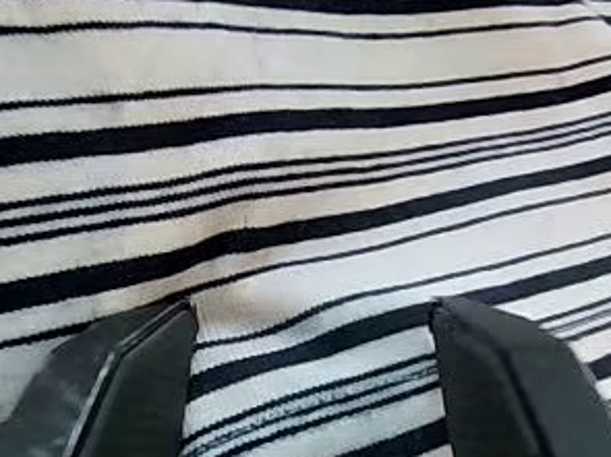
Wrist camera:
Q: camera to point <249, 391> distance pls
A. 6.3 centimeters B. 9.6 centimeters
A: B.
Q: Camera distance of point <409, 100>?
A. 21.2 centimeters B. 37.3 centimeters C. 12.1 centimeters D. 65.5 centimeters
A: C.
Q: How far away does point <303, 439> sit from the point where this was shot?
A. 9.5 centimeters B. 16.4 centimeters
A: A.
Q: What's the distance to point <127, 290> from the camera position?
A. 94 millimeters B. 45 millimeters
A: A.
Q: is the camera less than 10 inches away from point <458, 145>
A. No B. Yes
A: B.
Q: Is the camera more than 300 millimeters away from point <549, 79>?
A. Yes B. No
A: B.
